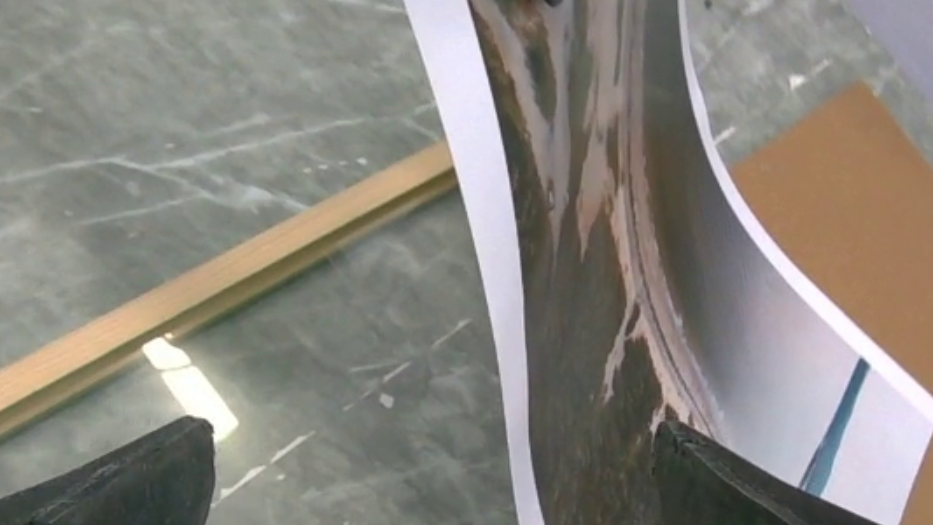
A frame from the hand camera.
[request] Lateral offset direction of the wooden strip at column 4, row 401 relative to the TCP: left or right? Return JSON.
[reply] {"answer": "left"}
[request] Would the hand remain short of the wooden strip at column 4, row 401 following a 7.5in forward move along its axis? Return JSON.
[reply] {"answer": false}
